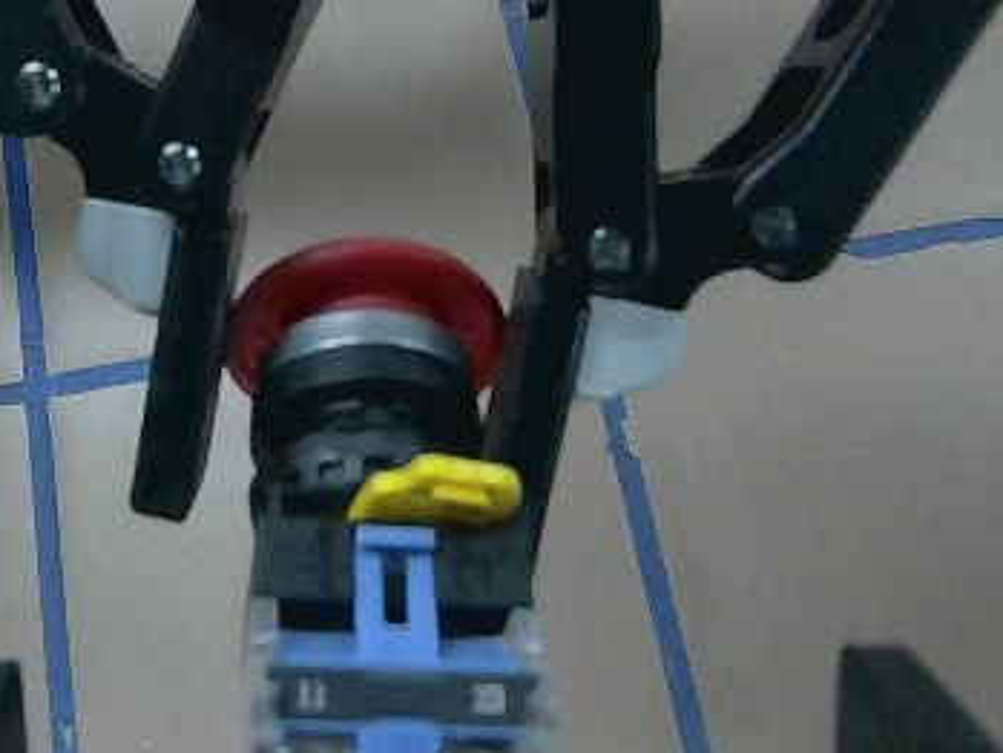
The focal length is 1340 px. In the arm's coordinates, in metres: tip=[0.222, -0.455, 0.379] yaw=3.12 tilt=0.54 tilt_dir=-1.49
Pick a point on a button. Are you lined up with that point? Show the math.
Button: pixel (389, 627)
Going straight down, the gripper lands at: (424, 699)
Offset right in the picture ≈ -0.004 m
Offset up in the picture ≈ 0.010 m
Picture right, in the arm's axes = (cos(yaw), sin(yaw)) = (cos(3.12), sin(3.12)) = (-1.000, 0.022)
Picture up, in the arm's axes = (-sin(yaw), cos(yaw)) = (-0.022, -1.000)
Move = offset right * picture right + offset up * picture up = -0.004 * (-1.000, 0.022) + 0.010 * (-0.022, -1.000) = (0.004, -0.010) m
New position = tip + move = (0.222, -0.455) + (0.004, -0.010) = (0.226, -0.465) m
Distance to move = sqrt(0.004^2 + (-0.010)^2) = 0.011 m
Lined up (within 0.02 m)? 0.011 < 0.02, so yes
